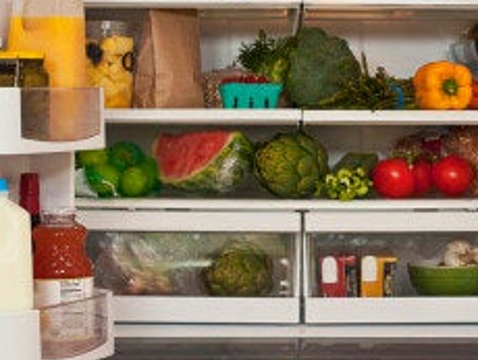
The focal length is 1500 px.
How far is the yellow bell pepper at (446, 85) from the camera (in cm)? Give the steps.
Endpoints: (412, 85), (473, 85)
Actual size ≈ 12.9 cm
Size in the image = 473 - 412 = 61 px
Distance = focal length · actual size / size in the image = 1500 · 12.9 / 61 = 317.2 cm
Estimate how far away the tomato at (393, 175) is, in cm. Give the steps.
Endpoints: (371, 178), (415, 178)
Actual size ≈ 9.4 cm
Size in the image = 415 - 371 = 44 px
Distance = focal length · actual size / size in the image = 1500 · 9.4 / 44 = 320.5 cm
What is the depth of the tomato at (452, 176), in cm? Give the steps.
Endpoints: (430, 175), (474, 175)
Actual size ≈ 9.5 cm
Size in the image = 474 - 430 = 44 px
Distance = focal length · actual size / size in the image = 1500 · 9.5 / 44 = 323.9 cm
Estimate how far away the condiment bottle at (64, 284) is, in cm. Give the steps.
Endpoints: (61, 210), (67, 356)
Actual size ≈ 25.5 cm
Size in the image = √((67 - 61)² + (356 - 210)²) = 146 px
Distance = focal length · actual size / size in the image = 1500 · 25.5 / 146 = 262.0 cm
